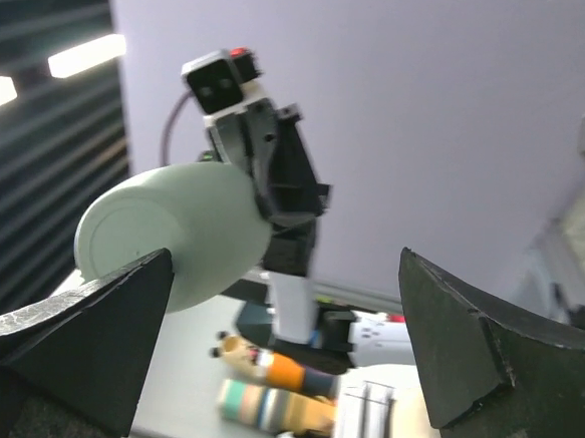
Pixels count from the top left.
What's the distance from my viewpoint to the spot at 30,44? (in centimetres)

201.8 centimetres

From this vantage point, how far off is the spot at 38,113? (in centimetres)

212.8 centimetres

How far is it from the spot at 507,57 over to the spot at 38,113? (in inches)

91.6 inches

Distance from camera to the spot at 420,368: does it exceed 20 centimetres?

no

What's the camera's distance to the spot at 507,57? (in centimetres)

58.1 centimetres

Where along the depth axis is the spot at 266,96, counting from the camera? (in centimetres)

32.6 centimetres

